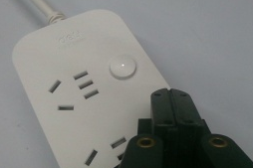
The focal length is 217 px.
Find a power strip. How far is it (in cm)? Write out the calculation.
Location: (84, 92)
Opposite edges: (38, 117), (154, 63)
Apparent size = sqrt((154 - 38)^2 + (117 - 63)^2) = 128 px
True size: about 6.7 cm
Depth = focal length * true size / apparent size = 217 * 6.7 / 128 = 11.4 cm
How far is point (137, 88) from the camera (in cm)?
11.7
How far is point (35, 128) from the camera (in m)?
0.132
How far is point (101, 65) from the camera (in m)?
0.120
